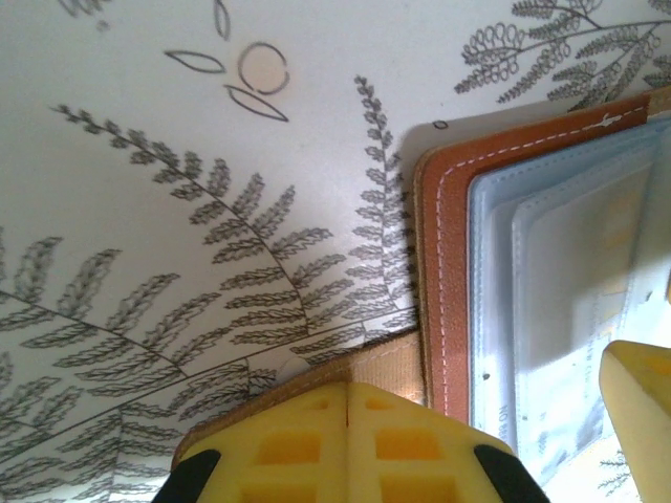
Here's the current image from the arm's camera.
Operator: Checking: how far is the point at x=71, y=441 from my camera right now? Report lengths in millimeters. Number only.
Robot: 75
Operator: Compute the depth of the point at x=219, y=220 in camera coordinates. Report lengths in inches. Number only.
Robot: 2.7
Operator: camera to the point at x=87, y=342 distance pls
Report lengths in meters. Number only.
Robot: 0.068
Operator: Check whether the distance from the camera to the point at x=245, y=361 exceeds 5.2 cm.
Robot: yep
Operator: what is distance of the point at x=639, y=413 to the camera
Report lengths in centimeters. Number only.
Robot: 7.7
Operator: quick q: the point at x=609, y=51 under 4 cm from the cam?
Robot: nope
